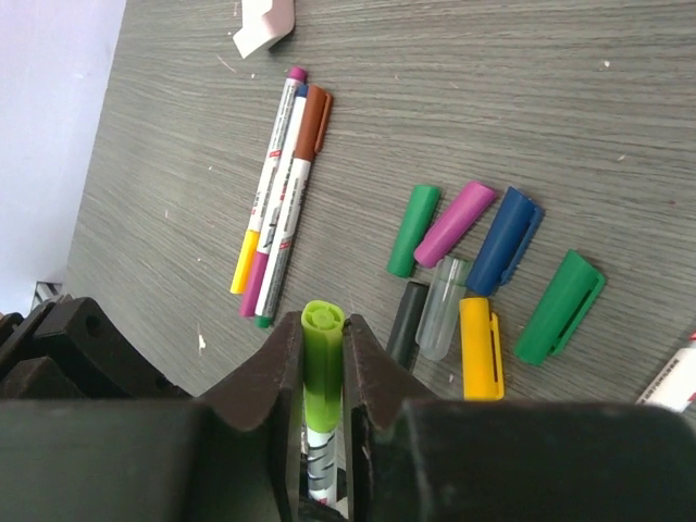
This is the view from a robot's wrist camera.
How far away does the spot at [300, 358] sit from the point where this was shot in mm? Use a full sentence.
In this image, the depth of the spot at [300, 358] is roughly 110 mm.
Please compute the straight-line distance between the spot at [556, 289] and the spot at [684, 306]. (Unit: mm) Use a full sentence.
The vector from the spot at [556, 289] to the spot at [684, 306] has a length of 36 mm.
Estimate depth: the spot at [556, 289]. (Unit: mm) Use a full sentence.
The spot at [556, 289] sits 162 mm from the camera.
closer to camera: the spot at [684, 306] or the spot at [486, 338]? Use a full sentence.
Looking at the spot at [684, 306] and the spot at [486, 338], the camera sits closer to the spot at [684, 306].
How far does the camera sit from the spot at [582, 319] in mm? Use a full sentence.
In this image, the depth of the spot at [582, 319] is roughly 164 mm.
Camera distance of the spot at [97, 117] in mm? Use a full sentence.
The distance from the camera to the spot at [97, 117] comes out to 591 mm.
